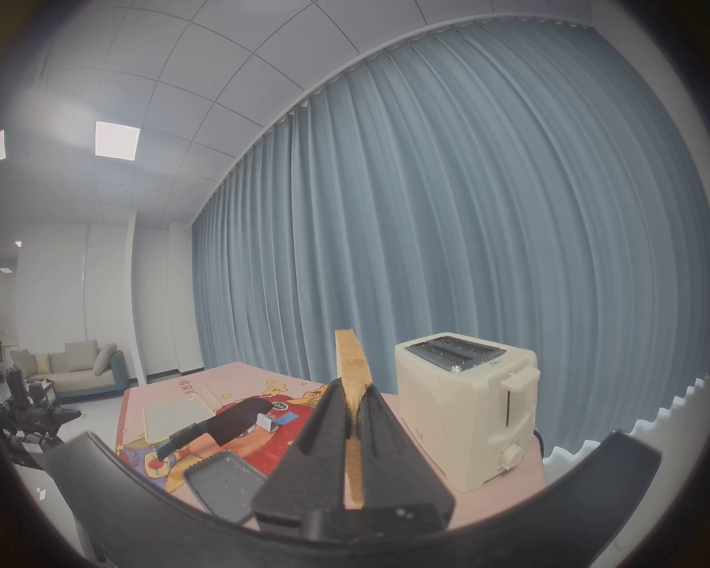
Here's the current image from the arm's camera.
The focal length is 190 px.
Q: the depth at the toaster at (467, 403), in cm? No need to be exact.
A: Around 16 cm
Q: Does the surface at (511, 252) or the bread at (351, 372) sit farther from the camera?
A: The surface at (511, 252)
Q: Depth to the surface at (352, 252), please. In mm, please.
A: Around 1058 mm
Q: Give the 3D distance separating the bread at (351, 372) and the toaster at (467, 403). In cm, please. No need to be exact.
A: Around 16 cm
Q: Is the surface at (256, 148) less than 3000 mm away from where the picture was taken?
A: Yes
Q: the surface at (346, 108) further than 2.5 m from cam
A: No
